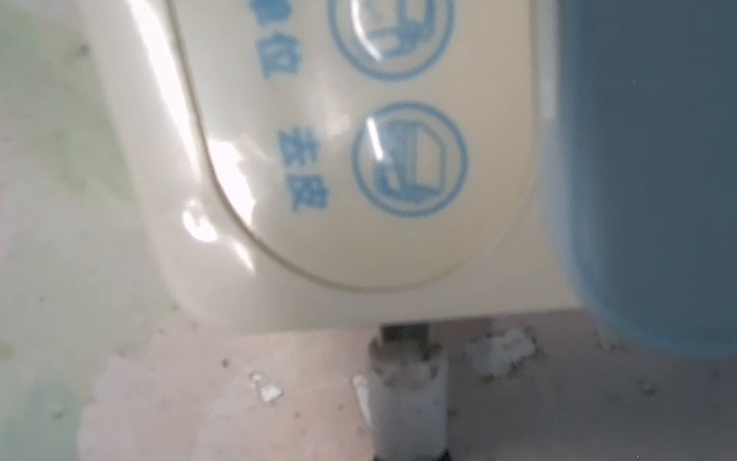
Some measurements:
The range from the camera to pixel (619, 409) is 95 millimeters.
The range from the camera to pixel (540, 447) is 101 millimeters.
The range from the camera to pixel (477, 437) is 101 millimeters.
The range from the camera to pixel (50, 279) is 96 millimeters.
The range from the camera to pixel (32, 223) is 91 millimeters.
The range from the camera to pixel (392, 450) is 86 millimeters.
